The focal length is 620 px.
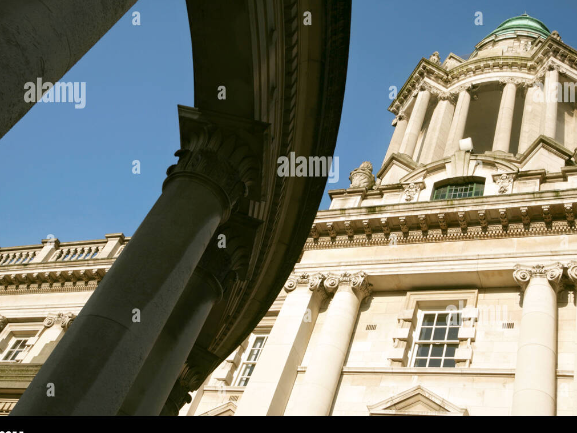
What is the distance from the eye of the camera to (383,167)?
3226 cm

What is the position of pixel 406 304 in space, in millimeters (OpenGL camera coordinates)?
(4273, -3186, -22534)

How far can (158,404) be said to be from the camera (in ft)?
30.0

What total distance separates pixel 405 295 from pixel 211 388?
8.12 metres

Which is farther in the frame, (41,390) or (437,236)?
(437,236)

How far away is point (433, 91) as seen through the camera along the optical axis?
37.6 m

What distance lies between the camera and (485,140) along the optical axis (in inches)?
1538

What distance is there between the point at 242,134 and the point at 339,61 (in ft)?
8.55

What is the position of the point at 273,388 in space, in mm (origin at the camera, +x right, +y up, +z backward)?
(-467, -5478, -20090)

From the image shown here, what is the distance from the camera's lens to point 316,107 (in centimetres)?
1071

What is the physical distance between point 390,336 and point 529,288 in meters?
4.96

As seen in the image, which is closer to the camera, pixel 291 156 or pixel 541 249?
pixel 291 156

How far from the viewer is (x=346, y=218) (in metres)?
24.9

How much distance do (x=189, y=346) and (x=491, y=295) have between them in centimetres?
1488

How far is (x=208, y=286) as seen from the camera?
9887 mm

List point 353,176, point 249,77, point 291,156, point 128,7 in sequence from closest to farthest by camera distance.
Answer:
point 128,7 → point 249,77 → point 291,156 → point 353,176

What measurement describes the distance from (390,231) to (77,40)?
20.5m

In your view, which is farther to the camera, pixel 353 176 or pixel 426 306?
pixel 353 176

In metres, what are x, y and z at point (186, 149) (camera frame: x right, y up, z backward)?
(-1.41, 0.93, -8.62)

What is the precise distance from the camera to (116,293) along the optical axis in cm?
697

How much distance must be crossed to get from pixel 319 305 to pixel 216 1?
1699 cm

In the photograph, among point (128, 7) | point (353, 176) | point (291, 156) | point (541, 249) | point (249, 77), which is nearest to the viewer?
point (128, 7)

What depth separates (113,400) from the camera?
257 inches
